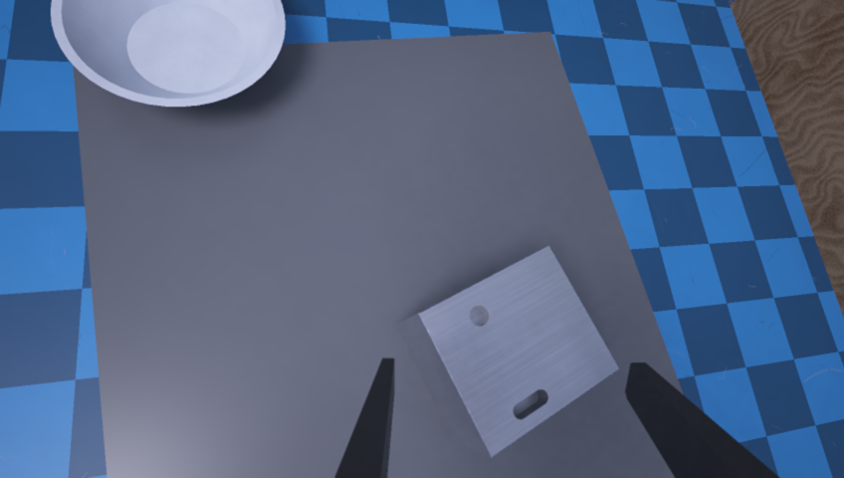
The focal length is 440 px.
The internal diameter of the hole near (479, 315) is 0.9 centimetres.
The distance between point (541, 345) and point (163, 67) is 25.5 centimetres.
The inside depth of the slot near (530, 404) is 0.9 centimetres.
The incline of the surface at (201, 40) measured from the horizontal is 0°.
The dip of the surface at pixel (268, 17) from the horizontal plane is 54°.
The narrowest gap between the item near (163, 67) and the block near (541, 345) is 14.6 centimetres.
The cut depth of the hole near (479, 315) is 0.6 centimetres.
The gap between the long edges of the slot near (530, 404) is 0.7 centimetres.
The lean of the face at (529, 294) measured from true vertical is 90°.
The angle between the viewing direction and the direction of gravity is 21°.
